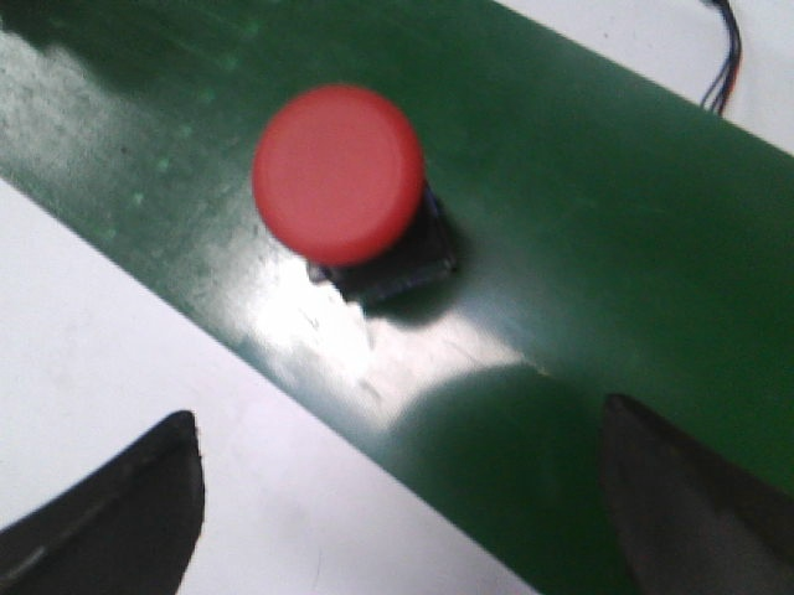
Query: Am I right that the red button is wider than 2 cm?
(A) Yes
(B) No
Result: (A) Yes
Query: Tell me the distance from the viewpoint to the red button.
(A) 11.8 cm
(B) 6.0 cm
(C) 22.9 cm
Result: (A) 11.8 cm
